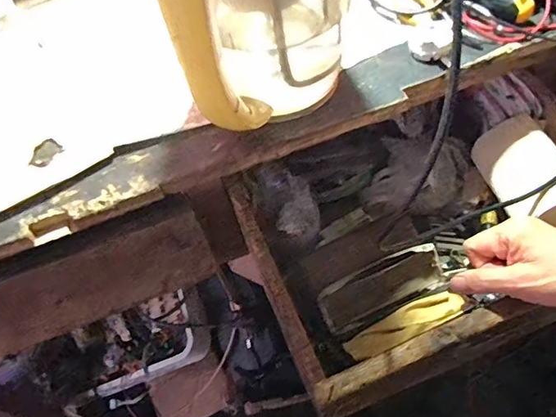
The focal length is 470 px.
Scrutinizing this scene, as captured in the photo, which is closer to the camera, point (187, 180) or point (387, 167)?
point (187, 180)

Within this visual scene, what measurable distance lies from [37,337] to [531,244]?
527 millimetres

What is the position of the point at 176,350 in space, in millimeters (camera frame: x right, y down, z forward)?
(-191, 271, 883)

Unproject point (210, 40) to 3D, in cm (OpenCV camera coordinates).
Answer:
(-4.4, -10.8, 31.8)

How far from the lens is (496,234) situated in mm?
412

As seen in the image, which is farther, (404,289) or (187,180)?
(404,289)

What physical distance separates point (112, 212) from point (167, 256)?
0.384ft

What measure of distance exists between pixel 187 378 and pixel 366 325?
1.819 ft

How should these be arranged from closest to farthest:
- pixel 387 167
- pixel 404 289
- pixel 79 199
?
1. pixel 79 199
2. pixel 404 289
3. pixel 387 167

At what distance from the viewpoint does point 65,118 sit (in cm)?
49.0

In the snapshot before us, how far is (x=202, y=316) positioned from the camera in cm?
88.8

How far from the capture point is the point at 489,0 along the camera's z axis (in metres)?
0.506

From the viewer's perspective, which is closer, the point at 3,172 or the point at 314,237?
the point at 3,172

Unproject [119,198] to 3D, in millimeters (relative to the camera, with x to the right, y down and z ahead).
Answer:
(-140, -7, 424)

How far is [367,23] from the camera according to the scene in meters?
0.525

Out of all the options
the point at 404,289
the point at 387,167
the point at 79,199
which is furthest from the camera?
the point at 387,167

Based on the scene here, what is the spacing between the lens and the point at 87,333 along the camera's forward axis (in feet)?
2.971

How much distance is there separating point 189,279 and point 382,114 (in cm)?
29.6

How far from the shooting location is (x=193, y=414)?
0.914 metres

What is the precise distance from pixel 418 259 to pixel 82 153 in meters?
0.368

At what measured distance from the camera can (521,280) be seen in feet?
1.265

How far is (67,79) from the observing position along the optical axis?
0.525 metres

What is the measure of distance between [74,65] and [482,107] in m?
0.492
